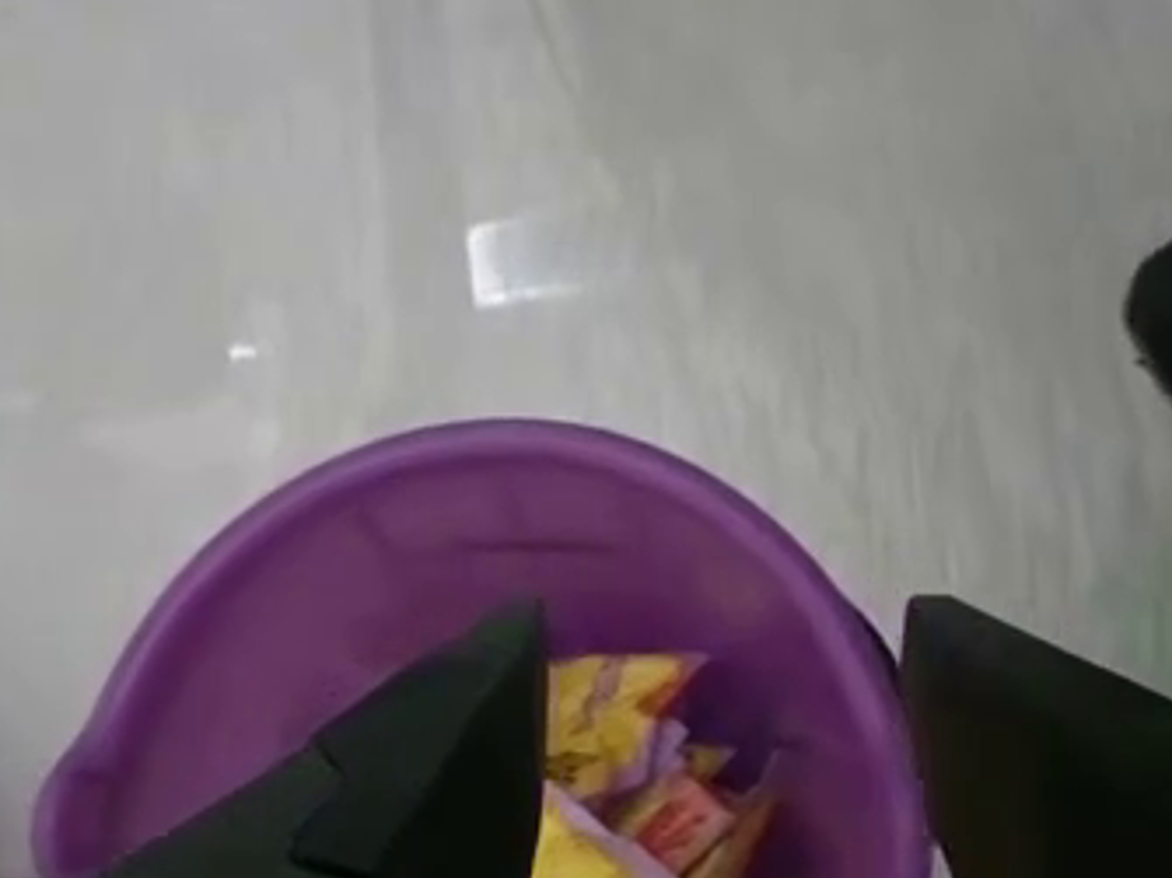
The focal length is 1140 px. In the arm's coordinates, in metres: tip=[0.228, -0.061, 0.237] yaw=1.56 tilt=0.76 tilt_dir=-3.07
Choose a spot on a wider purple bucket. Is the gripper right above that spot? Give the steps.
Wider purple bucket: at (463, 515)
Spot straight below the gripper: (731, 841)
Offset right in the image ~ -0.059 m
Offset up in the image ~ 0.068 m
Image right, in the arm's axes = (cos(yaw), sin(yaw)) = (cos(1.56), sin(1.56)) = (0.011, 1.000)
Image up, in the arm's axes = (-sin(yaw), cos(yaw)) = (-1.000, 0.011)
Move = offset right * image right + offset up * image up = -0.059 * (0.011, 1.000) + 0.068 * (-1.000, 0.011) = (-0.069, -0.058) m
Goal = tip + move = (0.228, -0.061) + (-0.069, -0.058) = (0.159, -0.119) m
Distance to move = sqrt((-0.069)**2 + (-0.058)**2) = 0.090 m
Lined up (within 0.02 m)? 0.090 >= 0.02, so no
